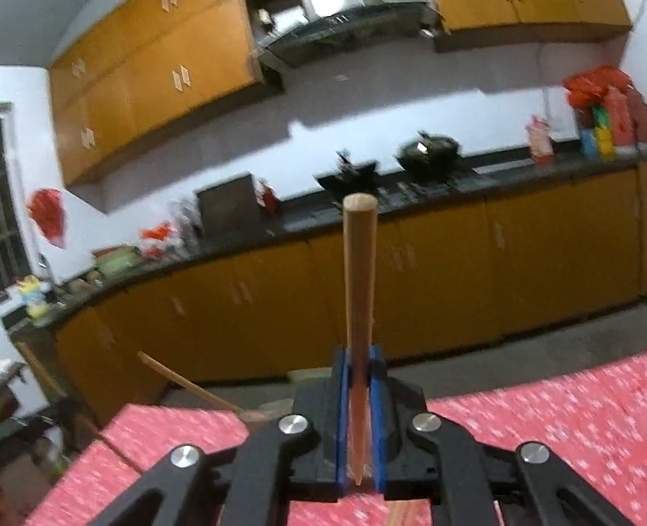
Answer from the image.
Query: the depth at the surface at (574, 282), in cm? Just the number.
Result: 128
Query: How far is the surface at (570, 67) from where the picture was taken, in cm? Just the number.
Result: 143
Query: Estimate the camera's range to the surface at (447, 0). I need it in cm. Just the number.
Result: 121
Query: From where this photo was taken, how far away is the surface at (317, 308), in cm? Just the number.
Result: 156
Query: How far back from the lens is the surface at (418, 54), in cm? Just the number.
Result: 163
